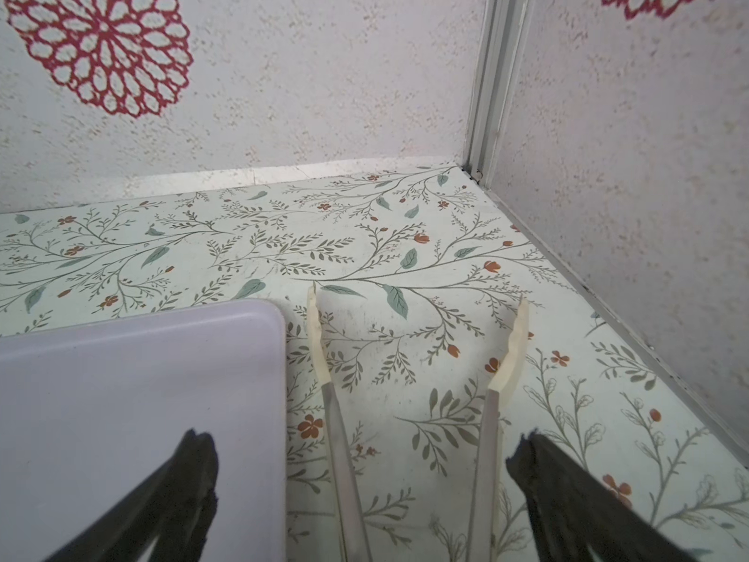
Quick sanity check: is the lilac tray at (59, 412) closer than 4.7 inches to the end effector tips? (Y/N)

N

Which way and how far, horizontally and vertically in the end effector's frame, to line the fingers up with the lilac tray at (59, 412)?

left: 7.5 inches; down: 2.8 inches

